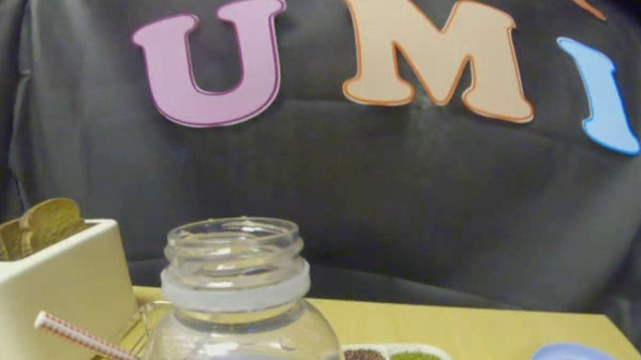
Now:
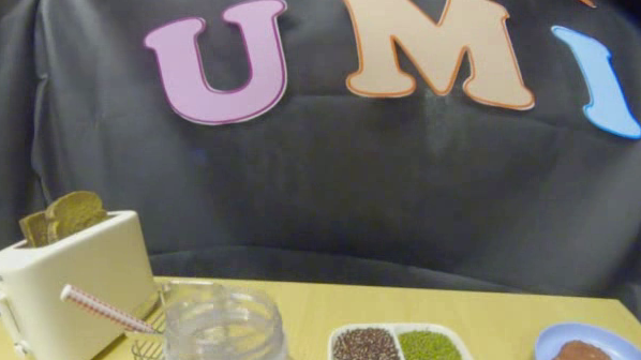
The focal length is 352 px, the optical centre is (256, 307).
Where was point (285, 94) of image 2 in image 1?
[277, 98]
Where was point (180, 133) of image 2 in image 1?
[165, 136]
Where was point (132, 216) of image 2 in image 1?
[111, 226]
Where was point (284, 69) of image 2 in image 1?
[278, 71]
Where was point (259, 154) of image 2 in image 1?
[246, 160]
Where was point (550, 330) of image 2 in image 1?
[541, 350]
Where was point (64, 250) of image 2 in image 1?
[39, 263]
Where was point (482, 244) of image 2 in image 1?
[472, 258]
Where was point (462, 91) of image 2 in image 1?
[461, 101]
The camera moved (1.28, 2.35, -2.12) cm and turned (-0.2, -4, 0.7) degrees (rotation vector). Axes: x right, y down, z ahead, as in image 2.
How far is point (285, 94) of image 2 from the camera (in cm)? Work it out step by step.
Match in image 1: (277, 98)
Lens distortion: too large to triangulate
Depth ≈ 50.6 cm
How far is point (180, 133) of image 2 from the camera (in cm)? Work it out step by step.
Match in image 1: (165, 136)
Lens distortion: too large to triangulate
Depth ≈ 61.6 cm
